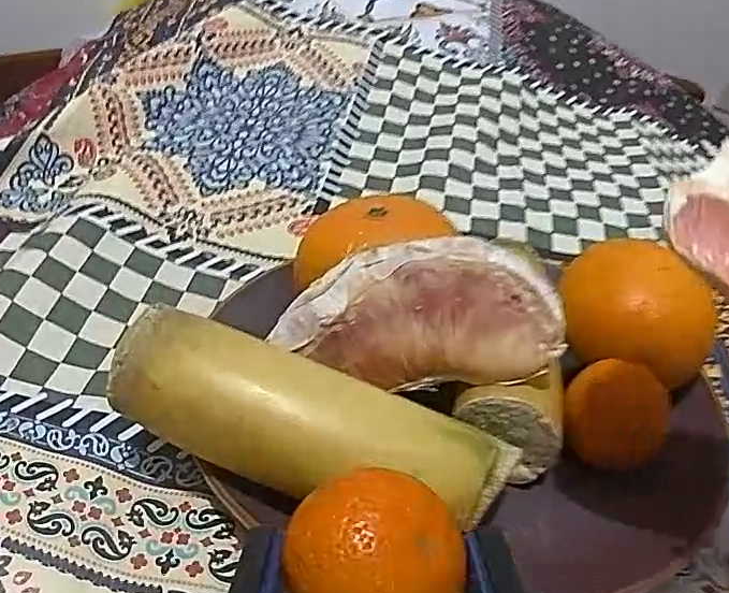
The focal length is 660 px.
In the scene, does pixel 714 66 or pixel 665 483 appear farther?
pixel 714 66

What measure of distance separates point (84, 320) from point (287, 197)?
0.443 ft

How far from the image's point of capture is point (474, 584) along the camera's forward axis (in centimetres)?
10.1

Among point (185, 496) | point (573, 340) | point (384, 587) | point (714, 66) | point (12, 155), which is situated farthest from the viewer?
point (714, 66)

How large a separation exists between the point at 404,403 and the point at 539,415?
1.67 inches

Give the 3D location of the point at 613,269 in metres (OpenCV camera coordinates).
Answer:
(0.089, -0.011, 0.225)

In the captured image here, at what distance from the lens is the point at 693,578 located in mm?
179

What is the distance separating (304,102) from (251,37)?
0.249ft

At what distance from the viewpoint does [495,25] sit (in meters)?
0.52

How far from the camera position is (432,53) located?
18.35 inches

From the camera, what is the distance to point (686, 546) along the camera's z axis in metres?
0.16

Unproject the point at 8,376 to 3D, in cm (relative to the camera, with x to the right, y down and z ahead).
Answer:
(-12.7, 2.5, 21.0)

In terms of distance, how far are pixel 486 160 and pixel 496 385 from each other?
221 mm

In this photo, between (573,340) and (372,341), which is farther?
(573,340)

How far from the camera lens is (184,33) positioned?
402 millimetres

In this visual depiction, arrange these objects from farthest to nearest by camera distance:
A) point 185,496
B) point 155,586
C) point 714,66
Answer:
point 714,66 > point 185,496 > point 155,586

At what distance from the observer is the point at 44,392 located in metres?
0.21

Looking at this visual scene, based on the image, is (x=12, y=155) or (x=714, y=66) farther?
(x=714, y=66)

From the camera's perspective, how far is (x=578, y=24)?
22.50 inches

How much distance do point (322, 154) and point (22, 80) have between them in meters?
0.55

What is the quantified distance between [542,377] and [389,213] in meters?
0.08

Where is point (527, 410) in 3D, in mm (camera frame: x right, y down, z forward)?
(48, 33, 187)

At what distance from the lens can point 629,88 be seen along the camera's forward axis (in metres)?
0.51
